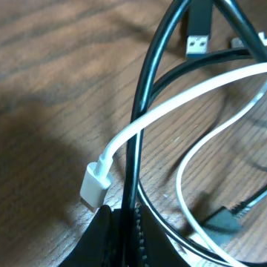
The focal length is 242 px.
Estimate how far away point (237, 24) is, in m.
0.089
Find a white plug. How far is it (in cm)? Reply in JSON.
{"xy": [95, 184], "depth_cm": 10.0}
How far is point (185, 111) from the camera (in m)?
0.147
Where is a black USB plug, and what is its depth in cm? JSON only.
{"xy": [199, 37], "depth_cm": 14.4}
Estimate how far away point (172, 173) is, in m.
0.139
